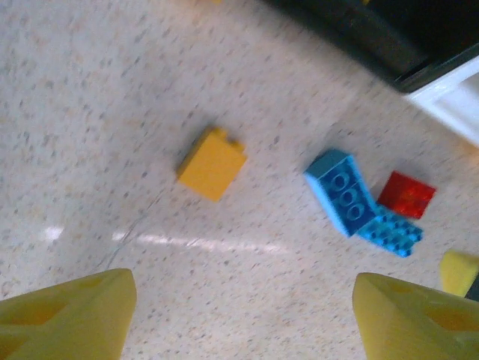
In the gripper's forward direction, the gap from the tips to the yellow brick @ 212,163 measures 105 mm.
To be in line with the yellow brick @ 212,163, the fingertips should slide 21 mm left.
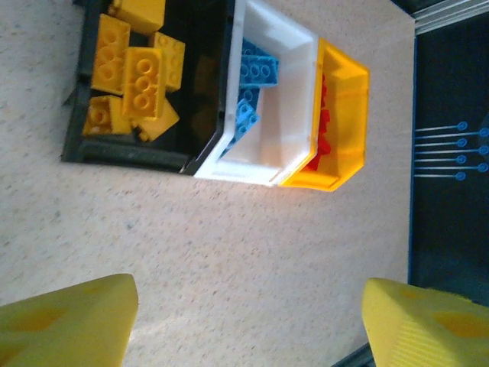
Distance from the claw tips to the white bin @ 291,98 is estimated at 308 mm.
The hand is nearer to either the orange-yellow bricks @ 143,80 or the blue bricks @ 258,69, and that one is the orange-yellow bricks.
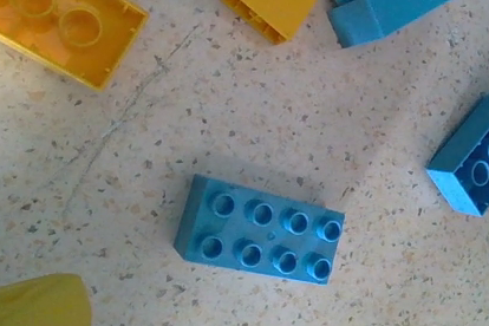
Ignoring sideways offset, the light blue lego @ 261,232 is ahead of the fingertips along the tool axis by 77 mm.
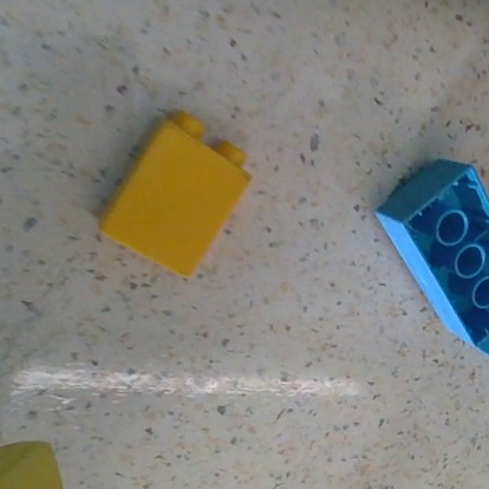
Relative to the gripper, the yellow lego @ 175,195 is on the left.
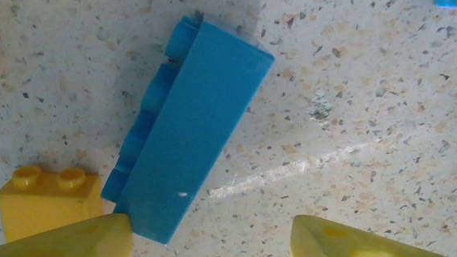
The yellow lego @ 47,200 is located 57 mm from the end effector's fingertips.
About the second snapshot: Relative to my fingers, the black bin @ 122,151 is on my left.
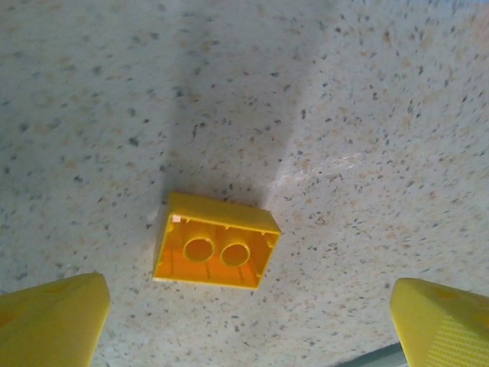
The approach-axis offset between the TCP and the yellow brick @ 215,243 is 34 mm.
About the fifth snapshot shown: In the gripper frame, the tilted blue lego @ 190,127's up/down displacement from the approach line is 31 mm up.
